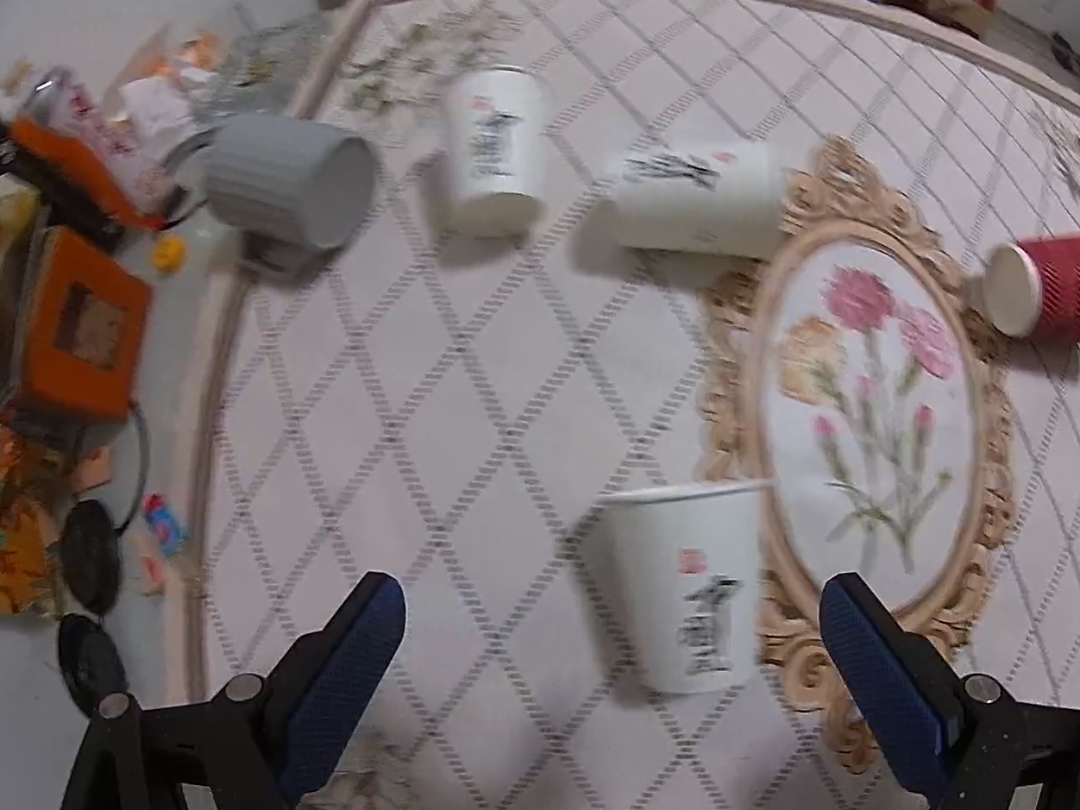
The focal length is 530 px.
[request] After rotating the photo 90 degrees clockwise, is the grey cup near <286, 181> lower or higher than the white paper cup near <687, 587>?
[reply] Higher
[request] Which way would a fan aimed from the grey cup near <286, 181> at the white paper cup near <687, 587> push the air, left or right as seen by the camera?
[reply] Right
